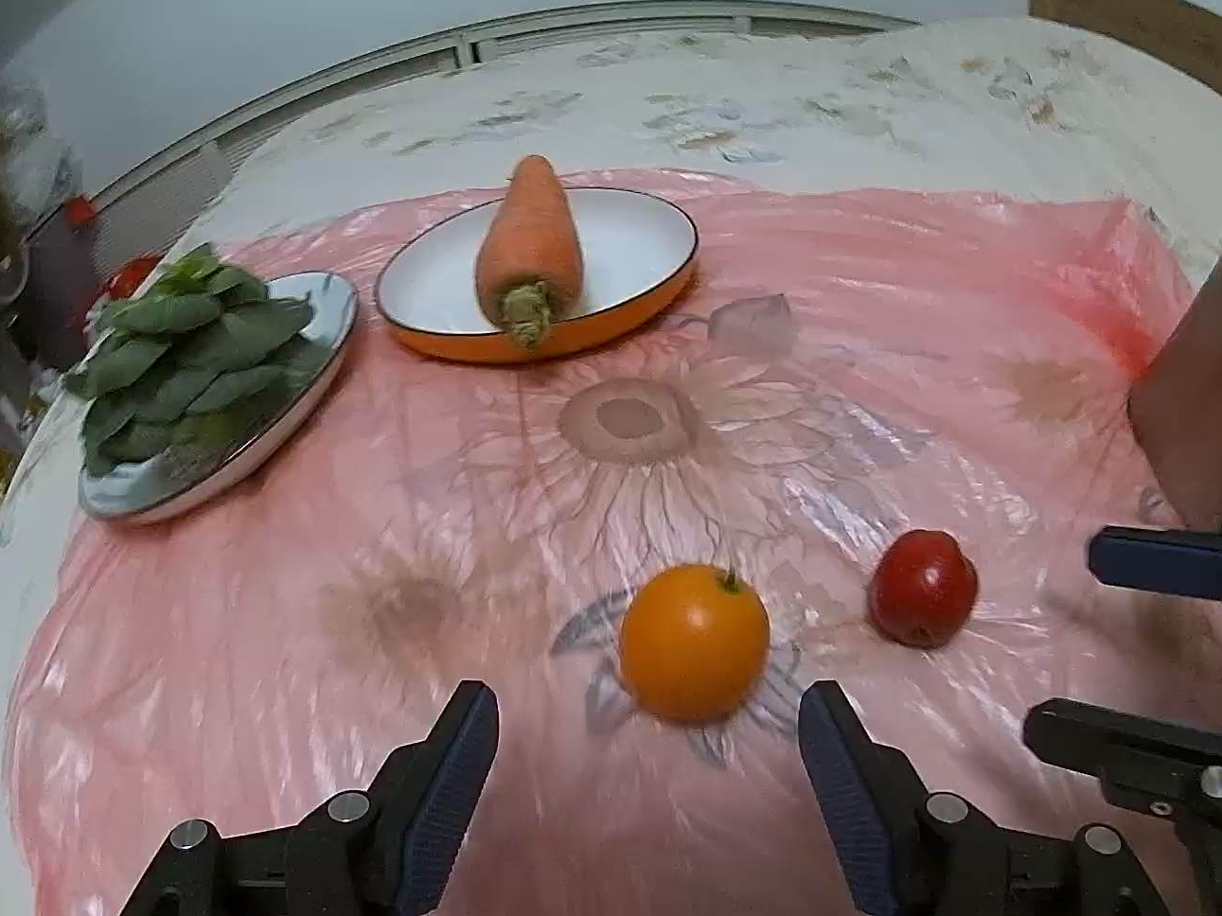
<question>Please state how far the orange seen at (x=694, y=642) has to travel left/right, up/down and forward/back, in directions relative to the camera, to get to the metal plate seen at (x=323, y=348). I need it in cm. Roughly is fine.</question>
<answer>17 to the left, then 12 up, then 10 forward</answer>
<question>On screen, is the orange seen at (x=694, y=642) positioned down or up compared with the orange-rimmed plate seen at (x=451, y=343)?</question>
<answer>down</answer>
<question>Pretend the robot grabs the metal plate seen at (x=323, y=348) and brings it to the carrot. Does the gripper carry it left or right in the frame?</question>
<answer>right</answer>
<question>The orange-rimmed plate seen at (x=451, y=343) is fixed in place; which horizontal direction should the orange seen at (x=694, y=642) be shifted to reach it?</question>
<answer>left</answer>
